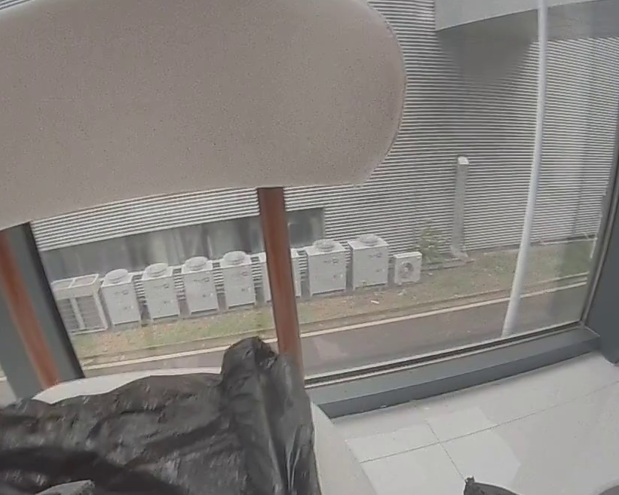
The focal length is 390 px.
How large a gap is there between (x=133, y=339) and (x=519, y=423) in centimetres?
87.0

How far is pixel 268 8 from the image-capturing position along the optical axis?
23.2 cm

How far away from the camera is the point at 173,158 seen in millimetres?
283

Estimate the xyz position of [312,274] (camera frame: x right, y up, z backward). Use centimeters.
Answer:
(0.7, -5.4, -78.9)

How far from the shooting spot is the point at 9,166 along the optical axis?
0.25m

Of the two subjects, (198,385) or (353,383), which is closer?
(198,385)

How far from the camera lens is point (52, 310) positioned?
2.093 feet

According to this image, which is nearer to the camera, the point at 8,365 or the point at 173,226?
the point at 8,365

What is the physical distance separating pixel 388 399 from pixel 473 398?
21.6 centimetres

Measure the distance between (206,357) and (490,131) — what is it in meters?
0.77

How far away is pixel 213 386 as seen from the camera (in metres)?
0.29

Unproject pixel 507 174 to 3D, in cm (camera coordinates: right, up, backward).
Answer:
(43.7, 16.8, -83.2)

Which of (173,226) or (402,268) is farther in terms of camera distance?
(402,268)

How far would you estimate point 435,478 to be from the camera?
26.36 inches

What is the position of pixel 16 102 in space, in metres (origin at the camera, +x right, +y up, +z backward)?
(-0.199, 0.108, -0.223)

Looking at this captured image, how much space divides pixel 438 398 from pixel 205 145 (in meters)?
0.83

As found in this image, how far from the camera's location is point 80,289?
2.193 ft

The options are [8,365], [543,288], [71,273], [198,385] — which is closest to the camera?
[198,385]

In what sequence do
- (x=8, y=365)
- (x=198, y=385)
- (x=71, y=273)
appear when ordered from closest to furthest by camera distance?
(x=198, y=385), (x=8, y=365), (x=71, y=273)

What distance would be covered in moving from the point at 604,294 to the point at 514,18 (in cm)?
76.3

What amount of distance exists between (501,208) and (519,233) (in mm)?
92

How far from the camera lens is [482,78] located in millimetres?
747

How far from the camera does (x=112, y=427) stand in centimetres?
23.9
